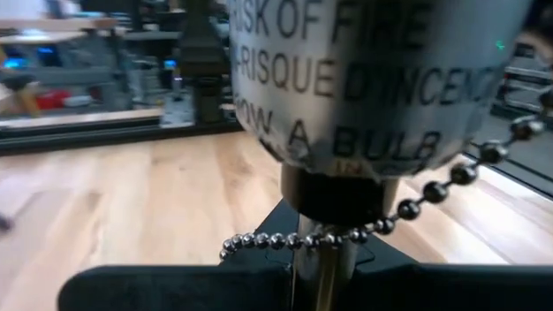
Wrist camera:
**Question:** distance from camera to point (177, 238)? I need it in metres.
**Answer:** It's roughly 0.265 metres from the lens.

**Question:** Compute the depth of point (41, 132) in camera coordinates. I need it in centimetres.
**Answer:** Roughly 44.0 centimetres from the viewpoint.

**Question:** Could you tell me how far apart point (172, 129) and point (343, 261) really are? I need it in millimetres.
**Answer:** The distance is about 439 millimetres.

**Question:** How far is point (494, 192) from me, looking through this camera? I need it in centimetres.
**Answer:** 33.4 centimetres or so.

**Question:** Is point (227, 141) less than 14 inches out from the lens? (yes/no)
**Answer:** No.

